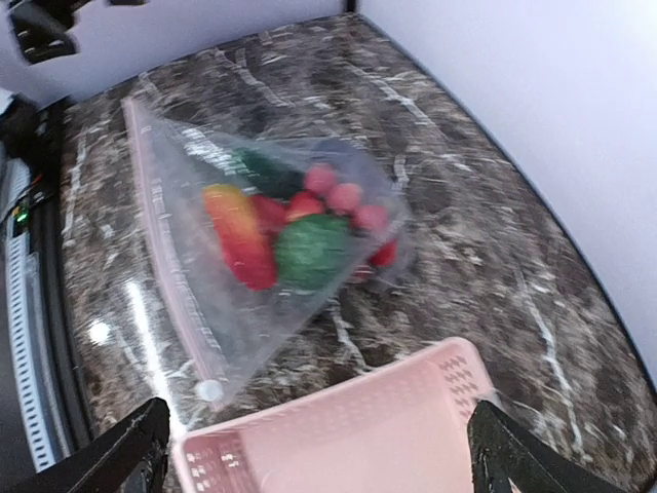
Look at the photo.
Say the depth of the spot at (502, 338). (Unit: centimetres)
The camera is 39.0 centimeters from the spot at (502, 338).
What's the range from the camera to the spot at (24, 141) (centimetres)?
The spot at (24, 141) sits about 42.2 centimeters away.
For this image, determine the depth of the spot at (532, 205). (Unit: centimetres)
About 47.9 centimeters.
